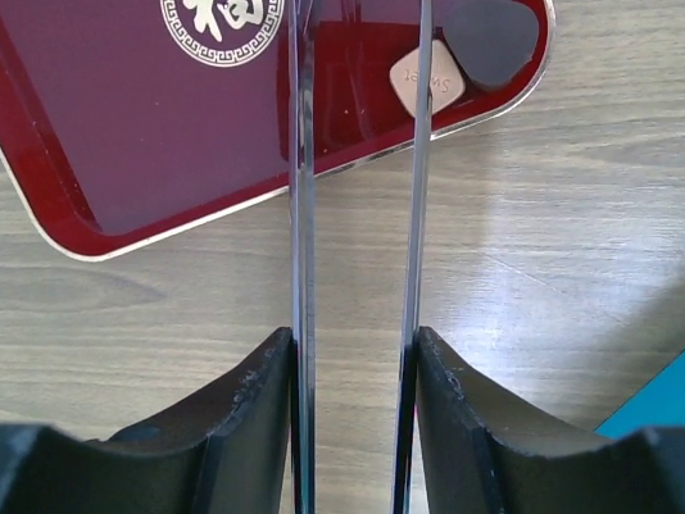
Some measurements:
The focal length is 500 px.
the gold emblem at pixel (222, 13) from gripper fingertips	154 mm
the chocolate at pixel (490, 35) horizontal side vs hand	Right
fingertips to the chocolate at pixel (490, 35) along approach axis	101 mm
